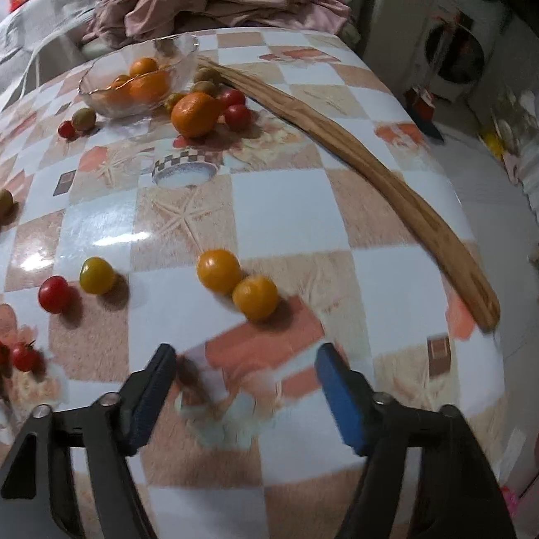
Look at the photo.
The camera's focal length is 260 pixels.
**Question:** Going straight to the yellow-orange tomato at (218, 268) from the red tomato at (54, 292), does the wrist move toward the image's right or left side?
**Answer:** Right.

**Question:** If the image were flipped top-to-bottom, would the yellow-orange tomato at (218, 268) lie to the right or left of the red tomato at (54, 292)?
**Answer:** Right.

